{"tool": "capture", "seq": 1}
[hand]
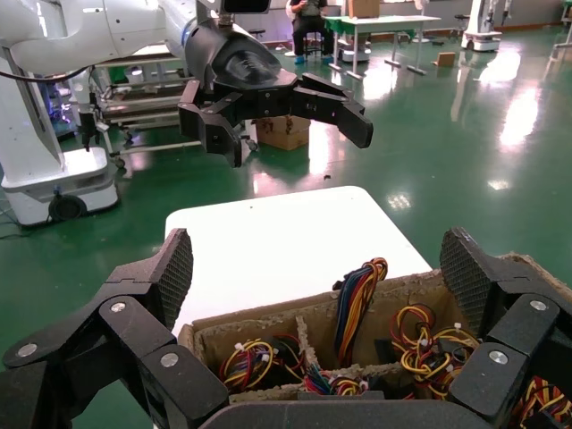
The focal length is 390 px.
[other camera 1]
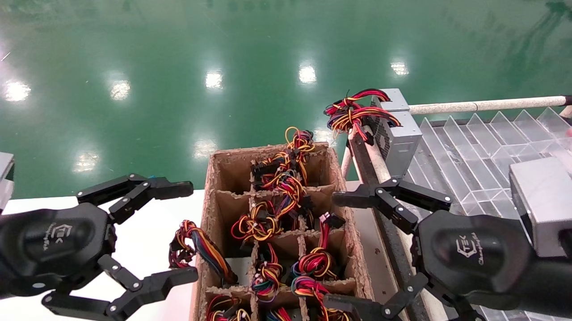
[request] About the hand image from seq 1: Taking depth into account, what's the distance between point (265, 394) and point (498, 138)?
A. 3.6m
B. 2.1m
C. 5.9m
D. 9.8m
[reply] A
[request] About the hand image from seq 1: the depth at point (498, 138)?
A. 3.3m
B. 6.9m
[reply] A
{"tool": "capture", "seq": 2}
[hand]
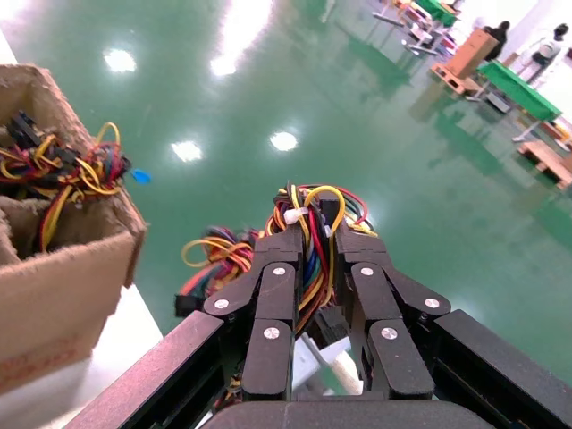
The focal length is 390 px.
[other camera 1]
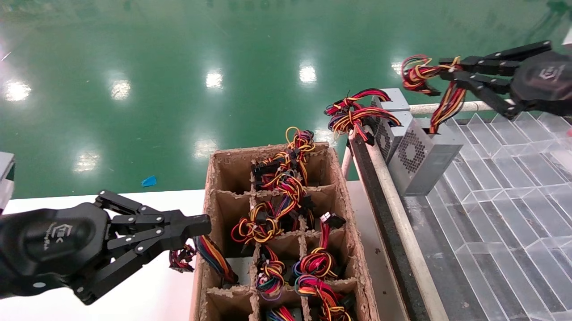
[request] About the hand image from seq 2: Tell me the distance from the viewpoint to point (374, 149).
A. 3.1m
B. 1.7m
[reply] A
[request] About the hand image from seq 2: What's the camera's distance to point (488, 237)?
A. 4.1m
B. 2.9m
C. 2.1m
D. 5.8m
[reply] B
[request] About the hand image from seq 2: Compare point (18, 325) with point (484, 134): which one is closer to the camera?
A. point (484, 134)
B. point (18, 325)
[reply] B
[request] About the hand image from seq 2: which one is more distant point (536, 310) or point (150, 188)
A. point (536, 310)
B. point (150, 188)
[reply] A
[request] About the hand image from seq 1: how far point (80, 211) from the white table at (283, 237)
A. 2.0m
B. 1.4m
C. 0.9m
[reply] A
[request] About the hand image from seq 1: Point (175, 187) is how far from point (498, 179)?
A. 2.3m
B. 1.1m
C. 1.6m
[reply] A
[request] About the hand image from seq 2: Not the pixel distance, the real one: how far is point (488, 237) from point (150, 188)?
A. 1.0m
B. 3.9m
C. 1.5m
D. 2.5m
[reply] D
